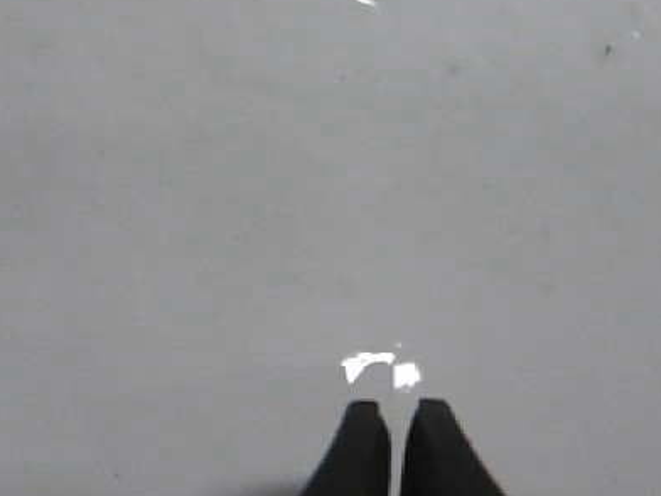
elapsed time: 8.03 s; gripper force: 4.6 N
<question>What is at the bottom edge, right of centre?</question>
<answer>Those are the two dark fingers of the gripper.</answer>
<question>What's the 3D distance the point at pixel (370, 157) to point (14, 152), in centimeters? A rough figure will do.</question>
<answer>6 cm</answer>
<question>Distance between point (419, 280) and point (311, 314) please
[centimeters] A rough figure will do.</question>
<answer>2 cm</answer>
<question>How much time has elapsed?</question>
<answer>The elapsed time is 8.03 s.</answer>
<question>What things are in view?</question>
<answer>A grey, slightly marked surface, some small bright white patches, and two dark gripper fingers are in view.</answer>
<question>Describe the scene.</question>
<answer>A mostly bare, smooth grey surface fills the view, with a few small dark specks and marks on it. Some bright white patches, which may be reflections, stand out against it. Two dark gripper fingers reach in close together.</answer>
